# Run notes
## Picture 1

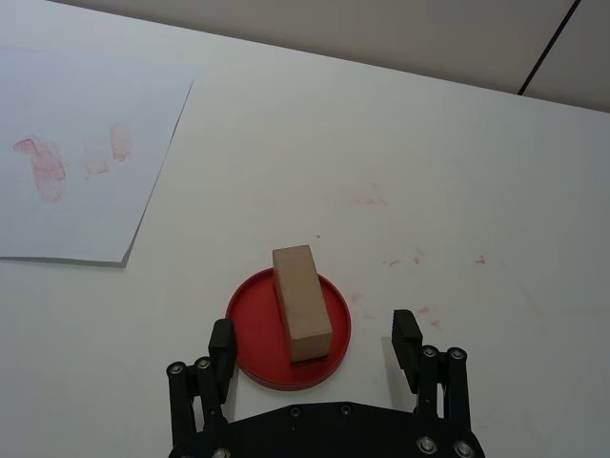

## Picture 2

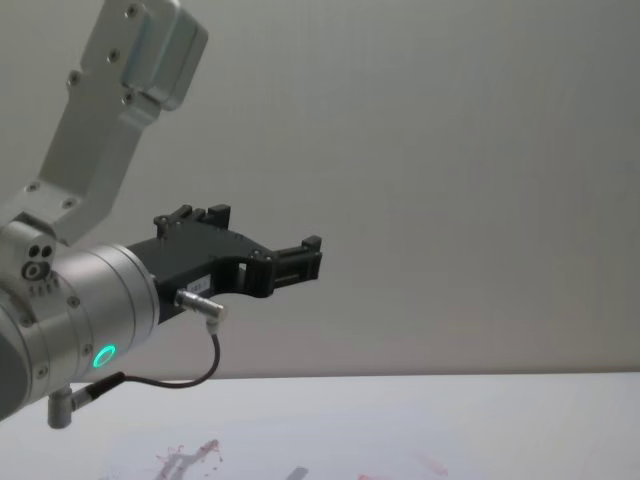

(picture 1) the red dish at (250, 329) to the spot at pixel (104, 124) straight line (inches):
7.6
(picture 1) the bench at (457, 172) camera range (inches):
11.3
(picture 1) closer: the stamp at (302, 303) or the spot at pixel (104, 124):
stamp at (302, 303)
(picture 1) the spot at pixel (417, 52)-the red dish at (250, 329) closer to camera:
red dish at (250, 329)
